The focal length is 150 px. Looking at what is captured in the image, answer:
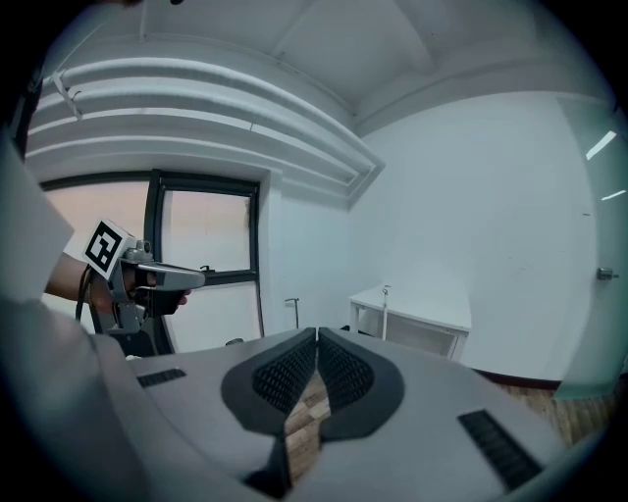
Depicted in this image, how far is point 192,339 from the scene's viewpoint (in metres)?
1.023

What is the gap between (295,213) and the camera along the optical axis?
135.5 centimetres

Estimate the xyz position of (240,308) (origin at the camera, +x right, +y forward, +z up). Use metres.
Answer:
(-0.740, 1.333, -0.526)

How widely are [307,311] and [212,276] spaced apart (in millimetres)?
963

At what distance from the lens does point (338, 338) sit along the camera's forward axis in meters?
0.090

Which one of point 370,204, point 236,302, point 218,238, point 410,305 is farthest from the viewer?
point 370,204

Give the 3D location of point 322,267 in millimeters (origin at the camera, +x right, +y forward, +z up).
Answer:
(71, 1574, -128)

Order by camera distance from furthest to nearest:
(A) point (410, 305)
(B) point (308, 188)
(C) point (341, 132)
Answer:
(B) point (308, 188)
(C) point (341, 132)
(A) point (410, 305)

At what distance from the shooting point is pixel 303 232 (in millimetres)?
1416

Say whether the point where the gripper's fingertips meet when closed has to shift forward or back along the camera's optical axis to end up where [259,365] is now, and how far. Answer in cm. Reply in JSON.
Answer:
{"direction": "back", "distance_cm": 4.8}

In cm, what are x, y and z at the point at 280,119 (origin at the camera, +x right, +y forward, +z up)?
(-24.9, 80.8, 95.5)

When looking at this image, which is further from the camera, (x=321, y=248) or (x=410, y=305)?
(x=321, y=248)

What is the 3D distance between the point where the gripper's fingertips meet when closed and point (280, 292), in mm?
1190

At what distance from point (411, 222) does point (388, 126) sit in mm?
1167

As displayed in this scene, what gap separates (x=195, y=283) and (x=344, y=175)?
1.915 meters

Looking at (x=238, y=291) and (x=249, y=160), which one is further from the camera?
(x=238, y=291)

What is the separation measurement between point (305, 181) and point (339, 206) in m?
0.519

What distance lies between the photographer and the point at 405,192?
4.136 feet

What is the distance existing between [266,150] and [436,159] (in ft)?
5.052

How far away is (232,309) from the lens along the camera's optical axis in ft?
4.193

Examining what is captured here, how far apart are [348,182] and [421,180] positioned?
91.2 cm

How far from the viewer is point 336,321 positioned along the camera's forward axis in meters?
1.738

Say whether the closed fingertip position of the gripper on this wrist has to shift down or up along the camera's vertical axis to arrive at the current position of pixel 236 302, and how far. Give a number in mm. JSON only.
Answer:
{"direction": "down", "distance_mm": 406}

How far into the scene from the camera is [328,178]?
1.612 m

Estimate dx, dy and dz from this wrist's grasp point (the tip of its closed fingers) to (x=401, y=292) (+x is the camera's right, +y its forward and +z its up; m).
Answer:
(0.750, 1.051, -0.270)

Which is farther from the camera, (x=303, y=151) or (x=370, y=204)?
(x=370, y=204)

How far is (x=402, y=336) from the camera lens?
1.357m
